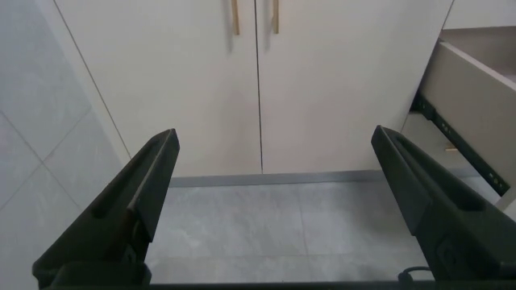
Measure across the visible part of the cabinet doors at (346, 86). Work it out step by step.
True size ≈ 41.6 cm
Opposite edges: (260, 86), (418, 86)
Size in the image = 418 - 260 = 158 px
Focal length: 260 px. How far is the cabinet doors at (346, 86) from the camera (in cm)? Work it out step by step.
Depth = focal length · true size / size in the image = 260 · 41.6 / 158 = 68.5 cm
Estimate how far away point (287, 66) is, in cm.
64.1
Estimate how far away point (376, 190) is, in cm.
97.1
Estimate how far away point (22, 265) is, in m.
0.469
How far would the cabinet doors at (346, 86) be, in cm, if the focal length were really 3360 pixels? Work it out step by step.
Depth = focal length · true size / size in the image = 3360 · 41.6 / 158 = 884.7 cm
